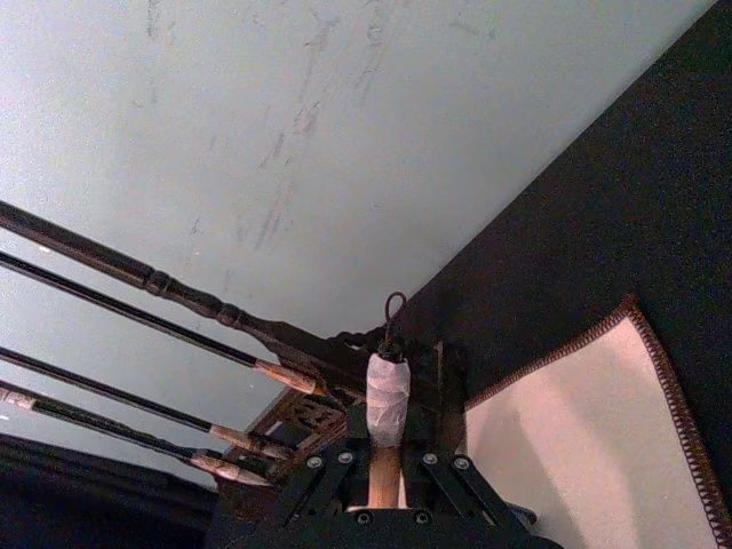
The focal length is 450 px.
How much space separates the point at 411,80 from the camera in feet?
1.00

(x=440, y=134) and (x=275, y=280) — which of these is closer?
(x=440, y=134)

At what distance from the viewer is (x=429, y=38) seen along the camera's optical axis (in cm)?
28.3

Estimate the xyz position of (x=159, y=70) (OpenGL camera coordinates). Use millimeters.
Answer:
(-146, 147, -320)

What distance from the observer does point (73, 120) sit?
360mm

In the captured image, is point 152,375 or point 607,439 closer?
point 607,439

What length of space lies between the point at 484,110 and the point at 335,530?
0.29 meters

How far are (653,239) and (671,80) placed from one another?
4.06 inches

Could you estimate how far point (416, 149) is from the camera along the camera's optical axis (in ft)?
1.12

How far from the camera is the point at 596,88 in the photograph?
29.2 centimetres

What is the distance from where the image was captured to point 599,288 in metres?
0.23

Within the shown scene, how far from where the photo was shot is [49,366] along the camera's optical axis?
314 millimetres

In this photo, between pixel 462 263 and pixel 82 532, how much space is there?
993 mm

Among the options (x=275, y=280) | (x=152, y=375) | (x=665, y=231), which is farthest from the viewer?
(x=152, y=375)

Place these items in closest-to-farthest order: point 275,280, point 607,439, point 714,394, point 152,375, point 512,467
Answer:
1. point 714,394
2. point 607,439
3. point 512,467
4. point 275,280
5. point 152,375

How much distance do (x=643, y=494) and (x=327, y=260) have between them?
32.3 cm

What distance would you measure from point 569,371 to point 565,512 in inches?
2.60

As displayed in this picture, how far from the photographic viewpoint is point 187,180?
39.1cm

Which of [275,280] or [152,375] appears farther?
[152,375]

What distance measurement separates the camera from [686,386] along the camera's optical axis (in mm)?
173

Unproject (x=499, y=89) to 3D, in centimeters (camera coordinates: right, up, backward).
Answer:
(9.1, 12.5, -30.1)

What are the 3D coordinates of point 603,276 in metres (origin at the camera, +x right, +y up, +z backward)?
(0.127, -0.001, -0.236)

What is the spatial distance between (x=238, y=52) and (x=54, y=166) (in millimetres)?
219
